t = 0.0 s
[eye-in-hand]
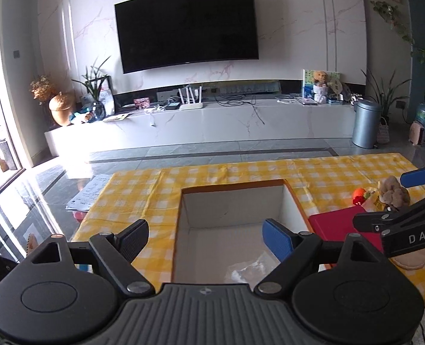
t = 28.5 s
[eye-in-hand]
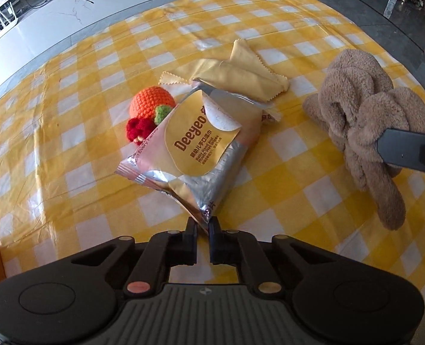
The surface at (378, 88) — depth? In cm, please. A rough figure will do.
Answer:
10 centimetres
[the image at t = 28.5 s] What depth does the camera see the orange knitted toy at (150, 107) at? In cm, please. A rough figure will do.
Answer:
17 centimetres
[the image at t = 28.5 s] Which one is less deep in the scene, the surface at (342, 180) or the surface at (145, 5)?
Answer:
The surface at (342, 180)
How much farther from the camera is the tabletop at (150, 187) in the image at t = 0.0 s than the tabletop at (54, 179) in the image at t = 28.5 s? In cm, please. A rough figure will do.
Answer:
47 centimetres
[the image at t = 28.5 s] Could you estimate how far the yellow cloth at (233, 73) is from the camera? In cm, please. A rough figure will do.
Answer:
21 centimetres
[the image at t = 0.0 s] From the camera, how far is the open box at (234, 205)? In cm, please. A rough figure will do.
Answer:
46 centimetres
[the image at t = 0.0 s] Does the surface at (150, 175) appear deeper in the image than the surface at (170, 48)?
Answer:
No
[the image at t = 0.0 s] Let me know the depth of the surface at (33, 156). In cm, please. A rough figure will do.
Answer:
191 centimetres
